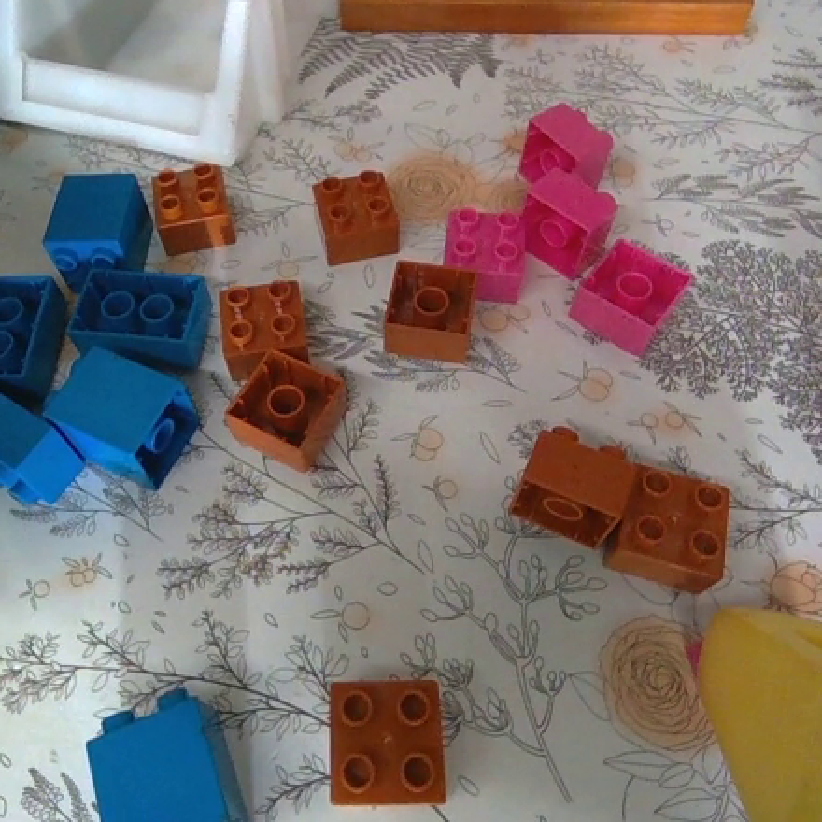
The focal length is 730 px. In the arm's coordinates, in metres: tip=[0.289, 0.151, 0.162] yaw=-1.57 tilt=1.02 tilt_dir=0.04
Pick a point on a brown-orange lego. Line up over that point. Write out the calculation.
Brown-orange lego: pixel (385, 723)
Going straight down, the gripper lands at: (367, 757)
Error right in the picture ≈ 0.006 m
Error up in the picture ≈ 0.009 m
Picture right, in the arm's axes = (cos(yaw), sin(yaw)) = (cos(-1.57), sin(-1.57)) = (0.001, -1.000)
Picture up, in the arm's axes = (-sin(yaw), cos(yaw)) = (1.000, 0.001)
Move = error right · picture right + error up · picture up = 0.006 · (0.001, -1.000) + 0.009 · (1.000, 0.001) = (0.009, -0.006) m
New position = tip + move = (0.289, 0.151) + (0.009, -0.006) = (0.298, 0.145) m
Distance to move = √(0.009² + (-0.006)²) = 0.011 m
Already lined up (within 0.02 m)? 0.011 < 0.02, so yes
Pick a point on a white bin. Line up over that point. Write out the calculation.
White bin: pixel (157, 38)
Going straight down, the gripper lands at: (367, 757)
Error right in the picture ≈ -0.101 m
Error up in the picture ≈ 0.358 m
Picture right, in the arm's axes = (cos(yaw), sin(yaw)) = (cos(-1.57), sin(-1.57)) = (0.001, -1.000)
Picture up, in the arm's axes = (-sin(yaw), cos(yaw)) = (1.000, 0.001)
Move = error right · picture right + error up · picture up = -0.101 · (0.001, -1.000) + 0.358 · (1.000, 0.001) = (0.358, 0.101) m
New position = tip + move = (0.289, 0.151) + (0.358, 0.101) = (0.647, 0.252) m
Distance to move = √(0.358² + 0.101²) = 0.372 m
Already lined up (within 0.02 m)? 0.372 ≥ 0.02, so no
